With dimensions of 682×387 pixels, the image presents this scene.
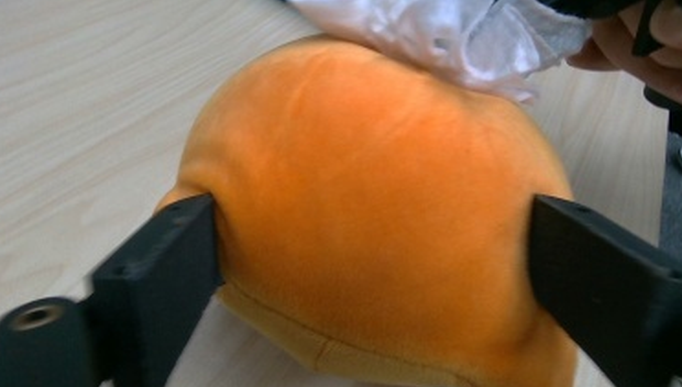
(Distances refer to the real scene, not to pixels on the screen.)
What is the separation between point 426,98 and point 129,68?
249 millimetres

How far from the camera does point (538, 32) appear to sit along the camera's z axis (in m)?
0.109

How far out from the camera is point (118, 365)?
6.2 cm

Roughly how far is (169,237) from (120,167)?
0.541 ft

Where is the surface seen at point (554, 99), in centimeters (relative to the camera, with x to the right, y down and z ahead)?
(16.6, -7.3, 30.9)

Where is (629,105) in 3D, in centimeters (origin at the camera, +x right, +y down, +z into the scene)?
(23.2, -7.1, 31.9)

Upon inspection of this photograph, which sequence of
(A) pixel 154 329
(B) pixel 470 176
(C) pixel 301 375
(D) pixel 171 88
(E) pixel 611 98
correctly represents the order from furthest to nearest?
(E) pixel 611 98 → (D) pixel 171 88 → (C) pixel 301 375 → (B) pixel 470 176 → (A) pixel 154 329

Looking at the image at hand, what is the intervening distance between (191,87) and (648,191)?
30.4 centimetres

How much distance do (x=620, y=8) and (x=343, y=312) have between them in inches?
4.54

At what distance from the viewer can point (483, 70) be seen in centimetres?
10.3

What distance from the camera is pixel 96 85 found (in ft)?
0.822

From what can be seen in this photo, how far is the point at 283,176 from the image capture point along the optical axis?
88 millimetres

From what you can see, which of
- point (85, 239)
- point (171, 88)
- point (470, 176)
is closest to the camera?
point (470, 176)

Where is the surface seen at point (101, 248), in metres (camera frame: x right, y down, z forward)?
(-0.109, 0.025, 0.179)

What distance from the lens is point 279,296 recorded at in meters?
0.090

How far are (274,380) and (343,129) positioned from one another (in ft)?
0.373

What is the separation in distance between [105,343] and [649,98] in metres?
0.232

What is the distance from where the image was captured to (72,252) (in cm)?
17.6

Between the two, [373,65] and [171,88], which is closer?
[373,65]

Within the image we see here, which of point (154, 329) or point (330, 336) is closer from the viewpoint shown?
point (154, 329)

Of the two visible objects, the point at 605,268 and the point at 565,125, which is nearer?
the point at 605,268

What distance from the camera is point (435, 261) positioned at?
0.083 metres

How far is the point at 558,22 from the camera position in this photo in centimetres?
11.0
